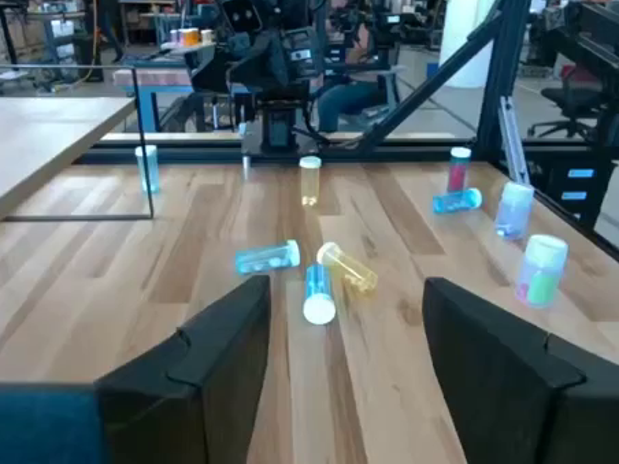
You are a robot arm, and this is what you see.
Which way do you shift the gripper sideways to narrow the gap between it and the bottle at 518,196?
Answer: right
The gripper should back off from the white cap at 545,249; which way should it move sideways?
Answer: left
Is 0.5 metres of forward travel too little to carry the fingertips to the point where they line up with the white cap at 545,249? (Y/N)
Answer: N
